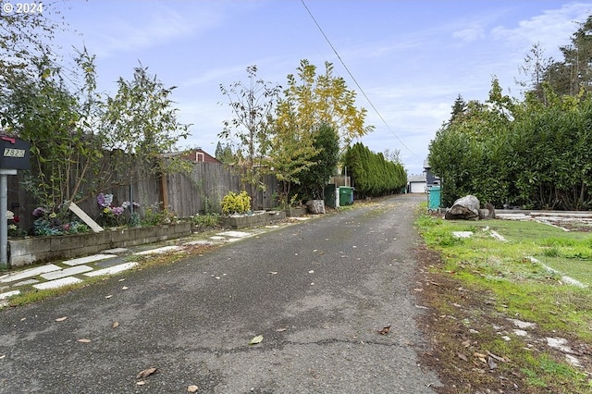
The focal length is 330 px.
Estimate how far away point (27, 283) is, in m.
3.85
